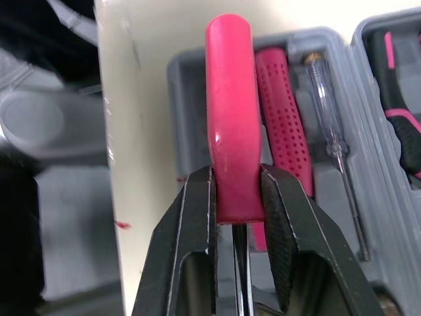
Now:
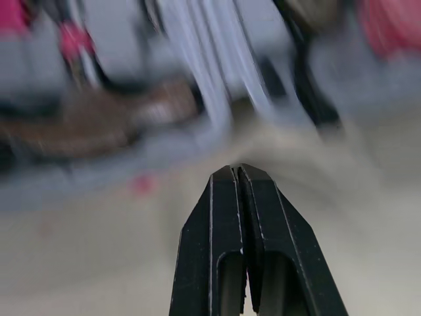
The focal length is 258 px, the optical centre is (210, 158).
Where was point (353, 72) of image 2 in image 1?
out of view
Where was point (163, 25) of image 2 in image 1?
[365, 257]
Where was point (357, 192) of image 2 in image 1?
out of view
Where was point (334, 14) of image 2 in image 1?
out of view
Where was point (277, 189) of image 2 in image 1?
on the gripper
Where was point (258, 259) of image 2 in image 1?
on the gripper
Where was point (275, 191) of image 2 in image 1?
on the gripper
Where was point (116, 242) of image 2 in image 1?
out of view
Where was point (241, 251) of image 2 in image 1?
on the gripper
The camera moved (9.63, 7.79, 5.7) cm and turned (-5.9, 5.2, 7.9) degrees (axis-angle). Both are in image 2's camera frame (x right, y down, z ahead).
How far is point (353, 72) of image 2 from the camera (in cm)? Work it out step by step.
Same point in image 1: out of view, so can't triangulate
Depth by eye ~ 9.2 cm
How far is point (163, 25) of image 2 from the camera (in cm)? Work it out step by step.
Same point in image 1: (365, 257)
Lens distortion: small
Corrected for the turn = (365, 257) rotated by (5.9, -5.2, -7.9) degrees = (340, 205)
Shift in y = 205 - 25 = 180 px
Pixels from centre = 205 - 158 = 47 px
Depth = (focal length * move down - pixels from centre * move ahead) / shift = (258 * 7.79 - 47 * 5.7) / 180 = (2009.82 - 267.9) / 180 = 1741.92 / 180 = 9.7 cm
